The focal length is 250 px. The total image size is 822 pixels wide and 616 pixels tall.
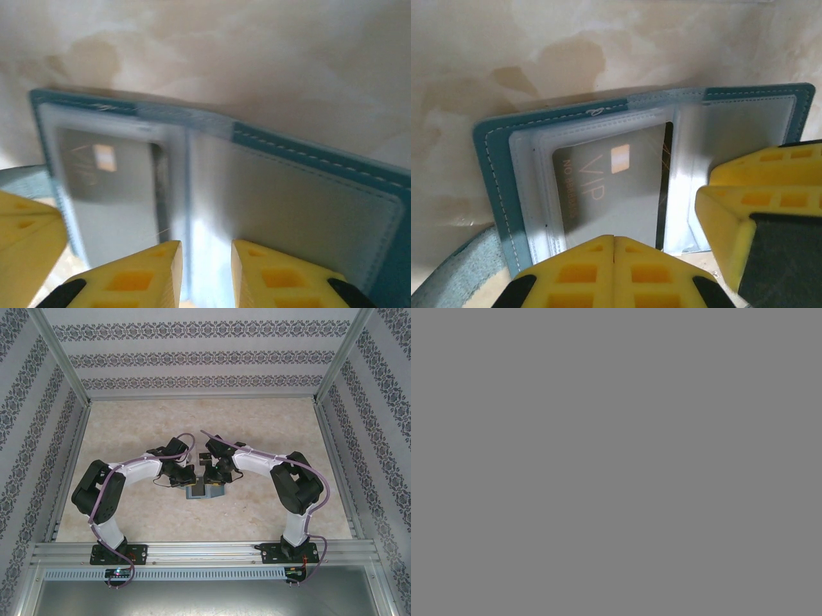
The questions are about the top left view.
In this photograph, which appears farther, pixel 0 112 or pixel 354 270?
pixel 0 112

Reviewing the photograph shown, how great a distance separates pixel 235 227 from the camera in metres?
0.092

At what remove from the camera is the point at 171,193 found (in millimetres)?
100

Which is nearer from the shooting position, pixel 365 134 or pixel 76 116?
pixel 365 134

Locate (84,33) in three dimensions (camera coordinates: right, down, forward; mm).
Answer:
(-46, -47, 96)

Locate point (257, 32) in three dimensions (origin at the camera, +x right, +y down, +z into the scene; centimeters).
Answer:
(1.5, -3.7, 7.4)

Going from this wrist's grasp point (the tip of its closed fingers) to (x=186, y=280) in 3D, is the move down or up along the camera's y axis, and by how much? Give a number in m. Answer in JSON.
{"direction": "down", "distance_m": 0.022}

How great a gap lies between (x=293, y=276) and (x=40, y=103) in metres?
0.125

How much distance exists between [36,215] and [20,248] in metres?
0.017

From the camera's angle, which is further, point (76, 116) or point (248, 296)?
point (76, 116)

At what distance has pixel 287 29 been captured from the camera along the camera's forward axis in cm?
7.1

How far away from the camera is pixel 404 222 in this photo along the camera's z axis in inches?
2.71

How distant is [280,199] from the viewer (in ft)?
0.265

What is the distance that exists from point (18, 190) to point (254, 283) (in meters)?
0.139

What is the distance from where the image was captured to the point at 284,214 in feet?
0.267

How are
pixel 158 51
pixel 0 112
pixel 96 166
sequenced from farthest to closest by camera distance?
pixel 0 112
pixel 96 166
pixel 158 51

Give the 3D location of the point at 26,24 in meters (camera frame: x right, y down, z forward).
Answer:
(-0.074, -0.055, 0.104)

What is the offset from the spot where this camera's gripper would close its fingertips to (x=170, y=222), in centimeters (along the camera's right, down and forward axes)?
(-1.5, -0.8, 1.2)

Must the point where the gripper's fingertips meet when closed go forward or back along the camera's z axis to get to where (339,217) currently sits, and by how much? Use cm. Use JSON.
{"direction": "back", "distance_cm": 1.8}

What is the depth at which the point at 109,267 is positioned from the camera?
7.0cm

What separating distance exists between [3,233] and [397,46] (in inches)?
4.98

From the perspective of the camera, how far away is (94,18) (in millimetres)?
92

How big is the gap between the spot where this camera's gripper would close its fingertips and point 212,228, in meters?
0.009

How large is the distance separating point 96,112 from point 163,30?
4.2cm

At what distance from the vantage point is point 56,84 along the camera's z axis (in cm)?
11.1

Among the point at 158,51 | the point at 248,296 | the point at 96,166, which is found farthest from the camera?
the point at 96,166

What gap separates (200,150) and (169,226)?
3.8cm
